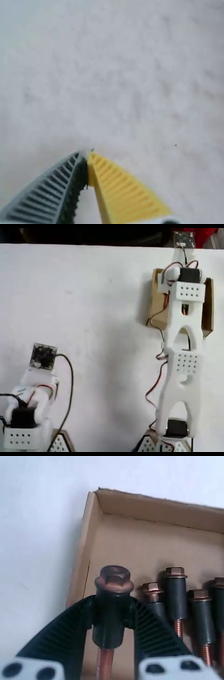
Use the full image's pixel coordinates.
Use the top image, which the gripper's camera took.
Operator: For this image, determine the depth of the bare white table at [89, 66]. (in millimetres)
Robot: roughly 189 mm
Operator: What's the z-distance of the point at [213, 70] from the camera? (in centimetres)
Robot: roughly 17.7 cm
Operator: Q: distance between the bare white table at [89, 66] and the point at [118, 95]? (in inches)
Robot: roughly 1.5 in
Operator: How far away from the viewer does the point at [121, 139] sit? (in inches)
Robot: roughly 6.5 in
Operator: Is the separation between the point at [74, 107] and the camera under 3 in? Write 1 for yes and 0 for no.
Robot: 0
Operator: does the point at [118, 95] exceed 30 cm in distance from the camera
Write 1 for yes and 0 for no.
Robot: 0
